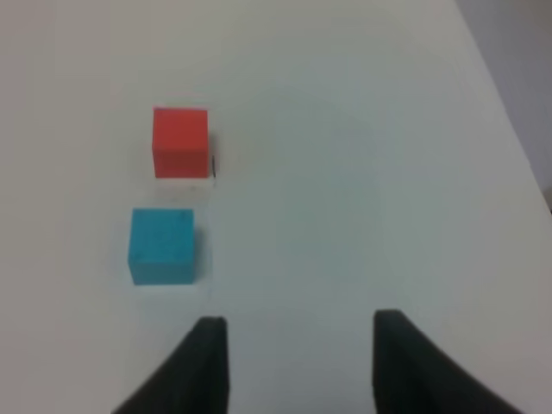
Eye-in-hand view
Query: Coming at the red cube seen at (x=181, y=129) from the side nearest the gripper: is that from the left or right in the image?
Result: right
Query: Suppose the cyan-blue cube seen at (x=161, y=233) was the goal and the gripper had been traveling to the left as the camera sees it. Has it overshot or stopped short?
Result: stopped short
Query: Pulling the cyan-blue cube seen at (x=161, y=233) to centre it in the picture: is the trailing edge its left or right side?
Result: left
